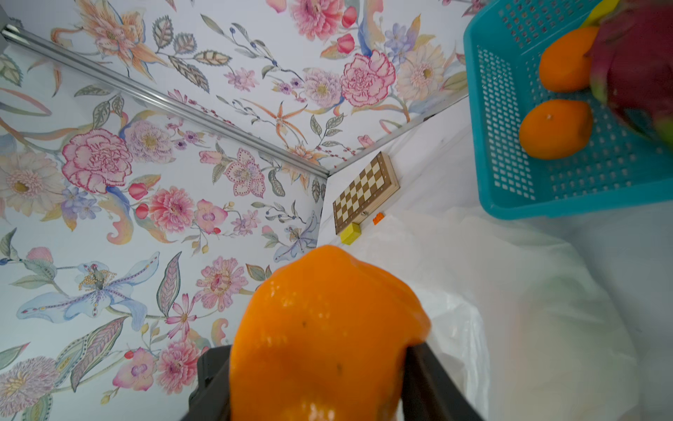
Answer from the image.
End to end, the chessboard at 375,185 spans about 24.3cm.
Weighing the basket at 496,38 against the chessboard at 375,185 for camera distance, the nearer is the basket.
